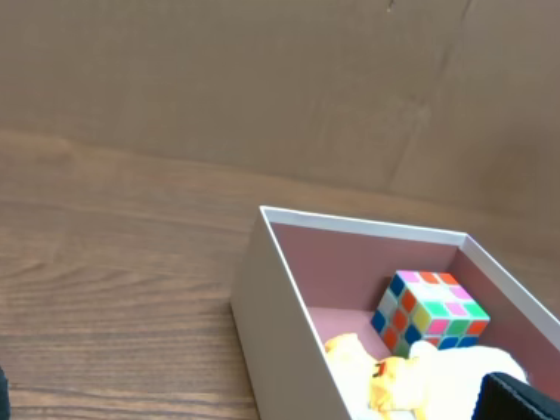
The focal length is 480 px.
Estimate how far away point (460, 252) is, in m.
0.388
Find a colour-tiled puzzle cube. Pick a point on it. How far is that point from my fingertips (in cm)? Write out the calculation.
Where the fingertips would meet: pixel (240, 387), depth ≈ 9.5 cm
Colour-tiled puzzle cube: pixel (427, 309), depth ≈ 34.5 cm
Ahead = object depth - fingertip depth = 34.5 - 9.5 = 25.0 cm
Right of the fingertips ≈ 13.2 cm
Down from the fingertips ≈ 3.3 cm
Straight-line distance = √(ahead² + right² + down²) = √(25.0² + 13.2² + 3.3²) = 28.5 cm
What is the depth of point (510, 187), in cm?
72.9
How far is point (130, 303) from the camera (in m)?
0.359
